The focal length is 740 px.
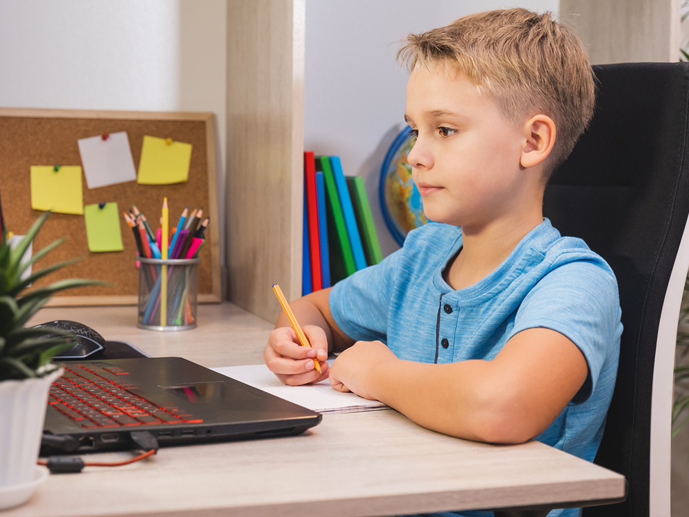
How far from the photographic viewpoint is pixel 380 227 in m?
1.58

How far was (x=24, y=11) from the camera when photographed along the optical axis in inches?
56.8

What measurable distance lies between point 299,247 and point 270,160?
0.63 ft

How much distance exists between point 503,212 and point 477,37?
0.68 ft

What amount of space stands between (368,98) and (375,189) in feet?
0.63

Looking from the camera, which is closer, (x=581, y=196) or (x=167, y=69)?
(x=581, y=196)

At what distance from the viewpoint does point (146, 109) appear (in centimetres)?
153

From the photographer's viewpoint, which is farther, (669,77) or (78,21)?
(78,21)

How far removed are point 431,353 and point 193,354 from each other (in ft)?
1.08

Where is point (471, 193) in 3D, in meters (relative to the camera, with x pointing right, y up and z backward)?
(0.14, 0.07, -0.84)

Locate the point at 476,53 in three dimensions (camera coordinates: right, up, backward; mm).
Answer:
(151, 234, -842)

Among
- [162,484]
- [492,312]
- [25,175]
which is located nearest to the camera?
[162,484]

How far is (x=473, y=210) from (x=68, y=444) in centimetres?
51

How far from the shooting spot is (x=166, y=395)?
26.1 inches

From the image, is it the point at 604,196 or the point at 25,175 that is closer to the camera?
the point at 604,196

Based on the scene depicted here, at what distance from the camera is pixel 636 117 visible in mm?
889

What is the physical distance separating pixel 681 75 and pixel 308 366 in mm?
540

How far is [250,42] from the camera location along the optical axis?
1.39 meters

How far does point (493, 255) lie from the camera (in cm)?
90

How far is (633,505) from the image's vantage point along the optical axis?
80 cm

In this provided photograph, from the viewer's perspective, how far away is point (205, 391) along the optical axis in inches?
27.1

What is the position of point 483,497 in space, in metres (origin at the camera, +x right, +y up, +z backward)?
(0.09, -0.16, -0.48)

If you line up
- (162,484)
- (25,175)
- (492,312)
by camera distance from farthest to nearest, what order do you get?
(25,175)
(492,312)
(162,484)
